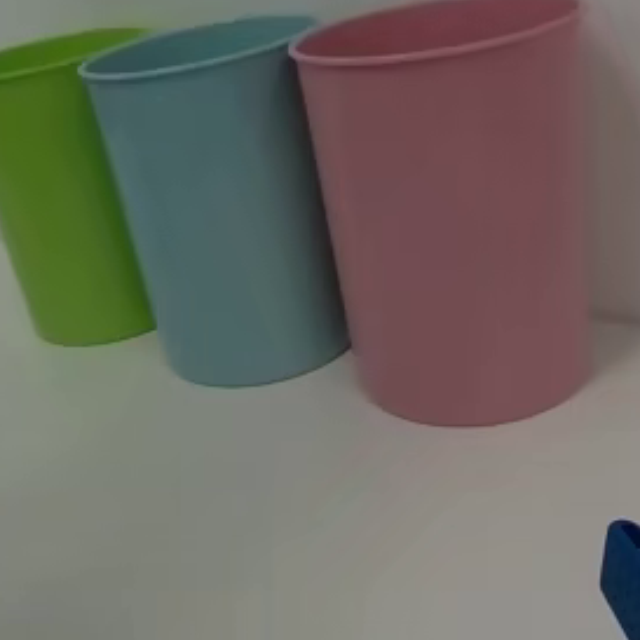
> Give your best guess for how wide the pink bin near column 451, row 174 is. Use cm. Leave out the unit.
13.4
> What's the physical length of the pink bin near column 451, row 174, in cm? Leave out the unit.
24.7
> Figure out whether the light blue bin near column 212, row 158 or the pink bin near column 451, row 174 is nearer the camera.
pink bin
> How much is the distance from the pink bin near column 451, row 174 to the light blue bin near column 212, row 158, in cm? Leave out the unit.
15.0
